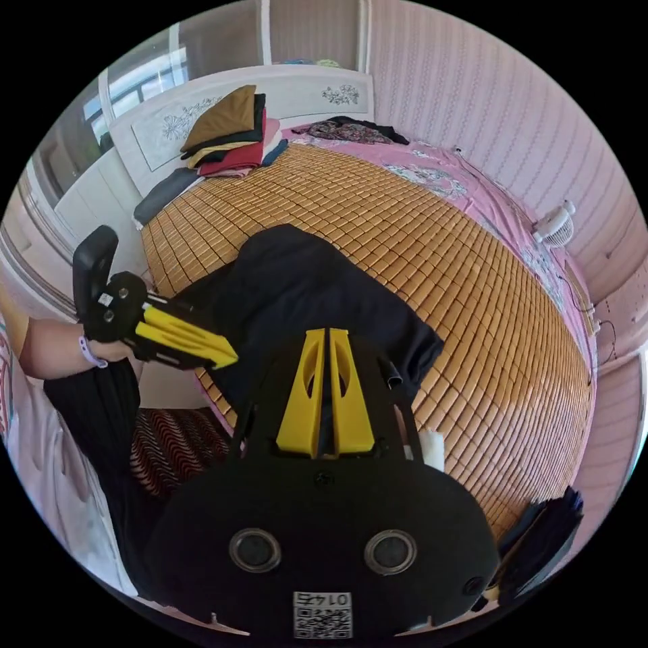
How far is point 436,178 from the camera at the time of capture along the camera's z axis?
2.068 feet

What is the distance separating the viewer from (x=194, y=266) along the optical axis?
0.376 m

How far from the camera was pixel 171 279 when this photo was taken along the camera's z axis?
0.362 metres

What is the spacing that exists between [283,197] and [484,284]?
617 millimetres

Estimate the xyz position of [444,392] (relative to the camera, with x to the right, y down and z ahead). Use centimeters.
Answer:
(20.9, 11.0, 28.3)

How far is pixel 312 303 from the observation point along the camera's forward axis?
32.9cm

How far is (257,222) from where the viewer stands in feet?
1.412

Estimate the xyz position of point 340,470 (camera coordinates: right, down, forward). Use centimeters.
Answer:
(0.4, 4.1, 4.6)

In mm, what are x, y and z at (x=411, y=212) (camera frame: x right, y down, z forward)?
(260, -354, 474)

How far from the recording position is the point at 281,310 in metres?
0.325

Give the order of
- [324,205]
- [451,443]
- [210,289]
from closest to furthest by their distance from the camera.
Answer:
[451,443], [210,289], [324,205]

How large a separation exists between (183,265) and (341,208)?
0.443 m

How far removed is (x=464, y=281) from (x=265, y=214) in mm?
545

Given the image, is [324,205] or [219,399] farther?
[324,205]

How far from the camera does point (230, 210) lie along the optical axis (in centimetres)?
45.7

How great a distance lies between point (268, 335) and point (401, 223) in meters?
0.453

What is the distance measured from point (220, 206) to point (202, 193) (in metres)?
0.199

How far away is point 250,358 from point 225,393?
0.240ft

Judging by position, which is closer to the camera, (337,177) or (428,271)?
(428,271)

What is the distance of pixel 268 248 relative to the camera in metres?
0.375

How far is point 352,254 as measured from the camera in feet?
1.303

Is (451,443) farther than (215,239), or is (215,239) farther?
(215,239)

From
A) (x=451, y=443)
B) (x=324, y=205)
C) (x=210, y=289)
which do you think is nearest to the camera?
(x=451, y=443)
